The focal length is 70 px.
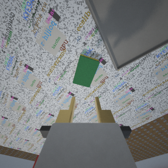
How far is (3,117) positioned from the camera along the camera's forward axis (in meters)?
0.386

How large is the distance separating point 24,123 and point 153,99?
0.664 metres

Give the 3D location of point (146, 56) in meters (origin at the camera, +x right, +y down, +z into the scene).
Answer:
(0.199, -0.089, 0.236)

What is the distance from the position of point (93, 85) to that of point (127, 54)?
0.151 m

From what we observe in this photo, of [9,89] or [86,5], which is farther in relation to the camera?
[9,89]

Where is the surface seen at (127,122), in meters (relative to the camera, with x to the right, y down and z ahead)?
(0.245, 0.218, 0.417)

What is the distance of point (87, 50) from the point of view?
8.95 inches

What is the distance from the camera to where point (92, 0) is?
17.1cm

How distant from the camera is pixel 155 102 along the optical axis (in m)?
0.338

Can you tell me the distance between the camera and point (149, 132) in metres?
1.945

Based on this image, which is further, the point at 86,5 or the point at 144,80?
the point at 144,80

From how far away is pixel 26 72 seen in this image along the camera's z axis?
0.859ft

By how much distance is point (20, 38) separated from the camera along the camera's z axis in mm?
211

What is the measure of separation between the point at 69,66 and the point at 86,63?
0.065 metres

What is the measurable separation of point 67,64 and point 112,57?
0.466ft

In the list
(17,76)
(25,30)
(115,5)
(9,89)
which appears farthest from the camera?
(9,89)

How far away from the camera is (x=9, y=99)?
0.325 meters
